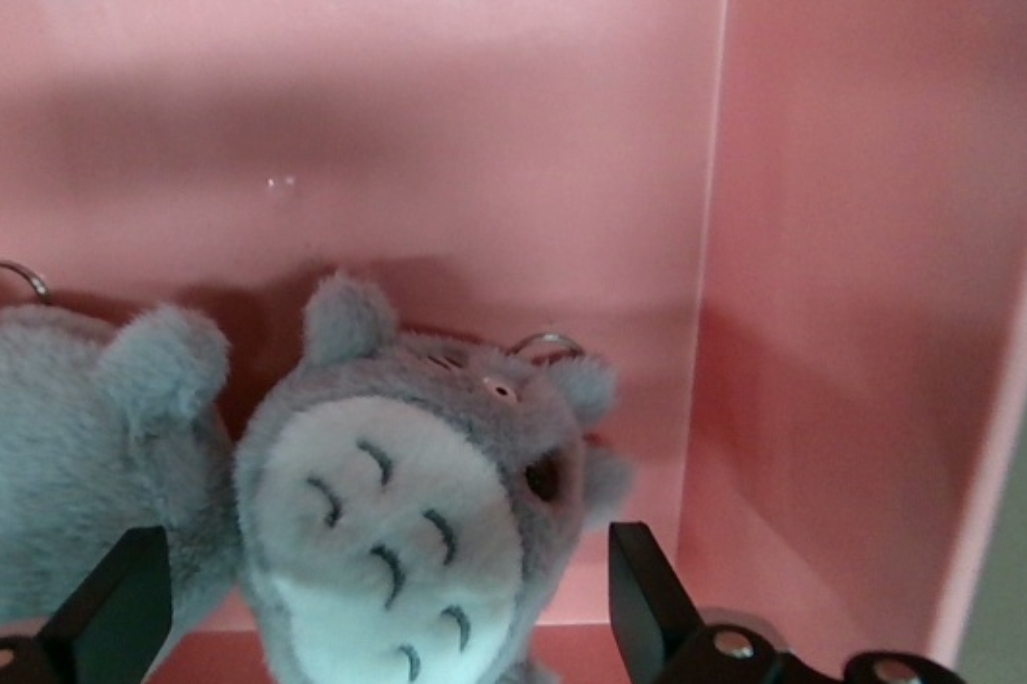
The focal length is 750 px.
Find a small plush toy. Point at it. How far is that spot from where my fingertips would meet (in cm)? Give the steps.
Where the fingertips would meet: pixel (388, 538), depth ≈ 16.4 cm
Small plush toy: pixel (422, 480), depth ≈ 15.3 cm
Ahead = object depth - fingertip depth = 15.3 - 16.4 = -1.1 cm
Right of the fingertips ≈ 0.8 cm
Down from the fingertips ≈ -1.6 cm
Straight-line distance = √(ahead² + right² + down²) = √((-1.1)² + 0.8² + (-1.6)²) = 2.1 cm
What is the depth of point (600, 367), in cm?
20.0
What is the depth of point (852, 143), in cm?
13.2
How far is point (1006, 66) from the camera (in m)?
0.098
